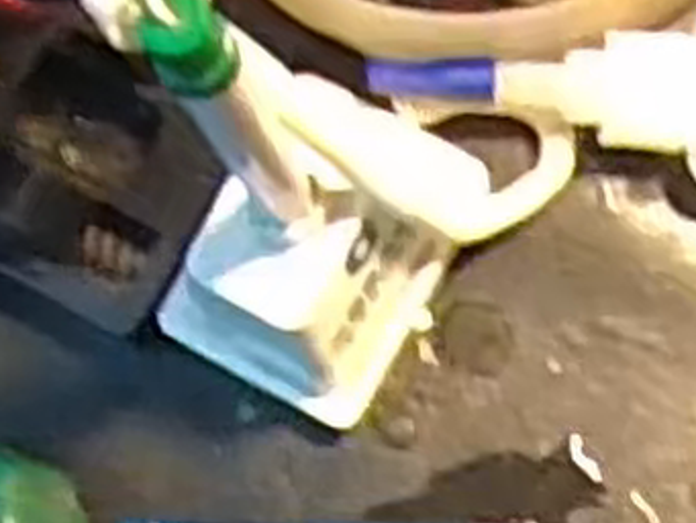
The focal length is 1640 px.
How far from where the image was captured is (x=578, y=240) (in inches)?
12.83

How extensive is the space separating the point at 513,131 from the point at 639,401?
6.0 cm

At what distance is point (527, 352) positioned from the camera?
0.323 meters

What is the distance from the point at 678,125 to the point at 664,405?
0.055 metres

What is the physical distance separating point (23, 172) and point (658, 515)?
0.457 feet

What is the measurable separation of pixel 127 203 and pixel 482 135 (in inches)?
2.83

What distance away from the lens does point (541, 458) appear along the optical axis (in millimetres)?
320

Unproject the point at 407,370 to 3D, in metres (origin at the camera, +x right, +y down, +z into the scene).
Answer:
(0.012, 0.022, 0.325)

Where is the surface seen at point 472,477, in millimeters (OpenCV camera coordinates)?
(24, 42, 320)

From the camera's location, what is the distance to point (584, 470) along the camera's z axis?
0.319 metres

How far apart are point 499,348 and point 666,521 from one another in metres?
0.047

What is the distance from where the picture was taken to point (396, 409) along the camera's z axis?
1.063 feet

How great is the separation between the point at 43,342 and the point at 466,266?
8.6cm

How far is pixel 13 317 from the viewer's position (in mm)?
337

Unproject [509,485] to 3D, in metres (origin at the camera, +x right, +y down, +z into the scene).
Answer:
(0.031, 0.044, 0.318)

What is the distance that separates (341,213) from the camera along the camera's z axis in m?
0.288

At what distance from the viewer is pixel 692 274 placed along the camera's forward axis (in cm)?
32.5

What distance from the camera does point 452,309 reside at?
32.8 cm
